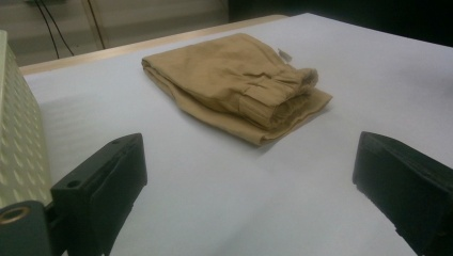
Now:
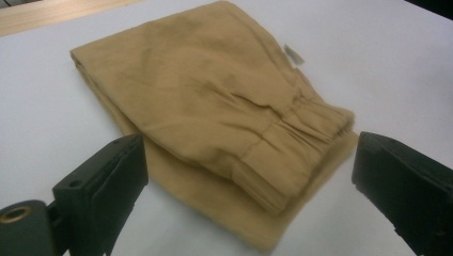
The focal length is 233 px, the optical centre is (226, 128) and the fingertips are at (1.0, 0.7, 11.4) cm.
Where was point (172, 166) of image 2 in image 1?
[203, 111]
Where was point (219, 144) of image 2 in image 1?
[230, 87]
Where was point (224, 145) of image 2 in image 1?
[234, 87]
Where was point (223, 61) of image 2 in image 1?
[237, 61]
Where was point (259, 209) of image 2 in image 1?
[256, 128]
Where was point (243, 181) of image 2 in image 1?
[245, 107]
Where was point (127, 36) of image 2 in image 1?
[176, 51]
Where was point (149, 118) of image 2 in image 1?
[188, 83]
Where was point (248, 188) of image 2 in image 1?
[248, 110]
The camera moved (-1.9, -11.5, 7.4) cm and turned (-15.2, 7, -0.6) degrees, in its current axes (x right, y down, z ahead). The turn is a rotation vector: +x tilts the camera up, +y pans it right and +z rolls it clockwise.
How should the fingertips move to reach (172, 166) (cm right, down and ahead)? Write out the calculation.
Match in image 1: (203, 111)
Lens distortion: small
With the camera's turn undone = (203, 111) rotated by (15.2, -7, 0.6) degrees = (172, 45)
Parallax in y = 45 - 166 = -121 px
Pixels from centre = 45 - 128 = -83 px
Depth = (focal length * move down - pixels from centre * move ahead) / parallax = (233 * (-11.5) - (-83) * 7.4) / (-121) = (-2679.5 - (-614.2)) / (-121) = -2065.3 / (-121) = 17.1 cm
Right of the camera = (x - centre x) * depth / focal length = (172 - 226) * 17.1 / 233 = -4.0 cm
Down from the camera = (y - centre y) * depth / focal length = (166 - 128) * 17.1 / 233 = 2.8 cm
Offset = (right, down, depth) - fingertips = (-4.0, 2.8, 17.1) - (1.0, 0.7, 11.4) = (-5.0, 2.1, 5.7) cm
Would closing now pinch that exact spot? no
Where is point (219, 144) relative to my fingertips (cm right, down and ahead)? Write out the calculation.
Match in image 1: (230, 87)
Lens distortion: small
With the camera's turn undone = (230, 87) rotated by (15.2, -7, 0.6) degrees = (201, 18)
Parallax in y = 18 - 144 = -126 px
Pixels from centre = 18 - 128 = -110 px
Depth = (focal length * move down - pixels from centre * move ahead) / parallax = (233 * (-11.5) - (-110) * 7.4) / (-126) = (-2679.5 - (-814)) / (-126) = -1865.5 / (-126) = 14.8 cm
Right of the camera = (x - centre x) * depth / focal length = (219 - 226) * 14.8 / 233 = -0.4 cm
Down from the camera = (y - centre y) * depth / focal length = (144 - 128) * 14.8 / 233 = 1.0 cm
Offset = (right, down, depth) - fingertips = (-0.4, 1.0, 14.8) - (1.0, 0.7, 11.4) = (-1.4, 0.3, 3.4) cm
Would closing now pinch that exact spot? no
